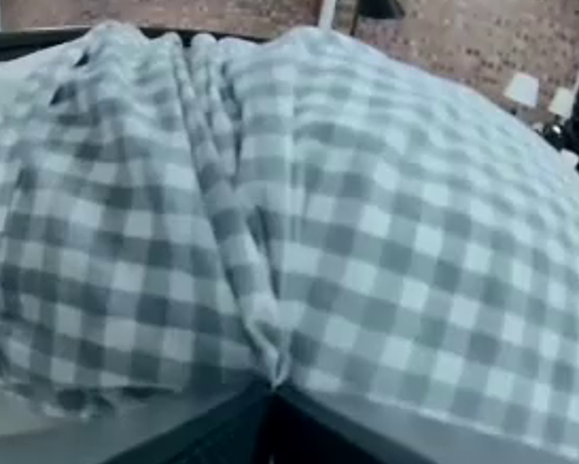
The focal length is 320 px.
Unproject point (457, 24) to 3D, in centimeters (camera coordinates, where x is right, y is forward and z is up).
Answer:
(135.2, 213.9, 165.0)

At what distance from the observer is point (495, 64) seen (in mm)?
2167

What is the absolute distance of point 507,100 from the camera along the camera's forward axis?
225.1 centimetres

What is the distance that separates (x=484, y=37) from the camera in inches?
82.79

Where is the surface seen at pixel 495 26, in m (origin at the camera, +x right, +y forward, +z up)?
(1.638, 2.033, 1.612)

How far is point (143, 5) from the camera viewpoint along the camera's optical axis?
2.921 metres

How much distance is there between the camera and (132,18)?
3030mm

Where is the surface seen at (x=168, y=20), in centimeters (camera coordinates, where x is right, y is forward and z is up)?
(-127.7, 292.6, 229.5)

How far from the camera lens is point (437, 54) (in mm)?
2296

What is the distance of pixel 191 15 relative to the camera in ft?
9.286

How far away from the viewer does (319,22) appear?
8.224ft

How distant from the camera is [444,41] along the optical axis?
223.5 cm
